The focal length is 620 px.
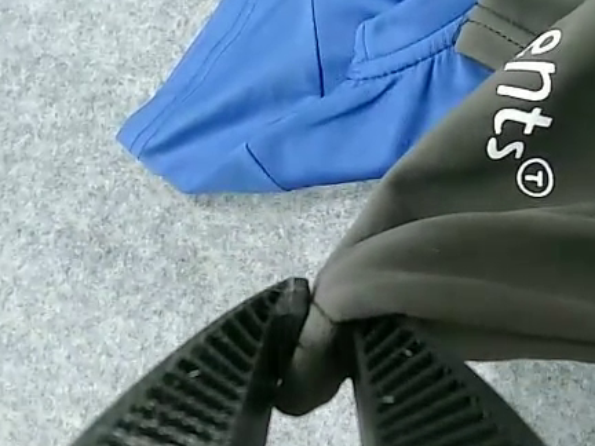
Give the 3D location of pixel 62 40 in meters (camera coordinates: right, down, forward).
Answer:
(-0.123, -0.096, 0.336)

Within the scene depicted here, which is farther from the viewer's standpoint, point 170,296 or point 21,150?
point 21,150

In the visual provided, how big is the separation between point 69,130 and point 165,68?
0.208 feet

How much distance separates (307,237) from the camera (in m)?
0.267

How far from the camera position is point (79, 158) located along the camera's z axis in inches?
12.76

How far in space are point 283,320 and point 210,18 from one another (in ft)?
0.690

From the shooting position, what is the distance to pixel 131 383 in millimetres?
300

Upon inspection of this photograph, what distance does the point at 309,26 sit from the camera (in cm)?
25.5

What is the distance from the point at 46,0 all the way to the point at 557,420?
32.0 centimetres

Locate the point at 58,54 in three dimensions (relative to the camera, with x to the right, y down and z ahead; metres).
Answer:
(-0.126, -0.089, 0.336)

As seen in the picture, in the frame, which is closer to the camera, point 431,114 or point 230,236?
point 431,114

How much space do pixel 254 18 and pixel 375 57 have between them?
0.210 ft

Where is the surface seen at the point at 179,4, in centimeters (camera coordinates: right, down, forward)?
(-5.7, -10.6, 30.5)

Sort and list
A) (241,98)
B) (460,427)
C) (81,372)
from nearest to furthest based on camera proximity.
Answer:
(460,427), (241,98), (81,372)

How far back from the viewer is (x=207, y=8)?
0.979ft

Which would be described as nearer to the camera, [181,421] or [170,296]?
[181,421]

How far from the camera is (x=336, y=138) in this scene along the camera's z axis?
25.0cm

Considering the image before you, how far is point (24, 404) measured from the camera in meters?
0.325

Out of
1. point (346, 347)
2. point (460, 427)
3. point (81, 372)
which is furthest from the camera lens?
point (81, 372)

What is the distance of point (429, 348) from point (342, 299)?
20mm

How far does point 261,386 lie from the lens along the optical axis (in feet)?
0.356

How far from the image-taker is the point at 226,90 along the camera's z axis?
0.275 m

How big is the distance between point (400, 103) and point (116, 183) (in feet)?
0.492
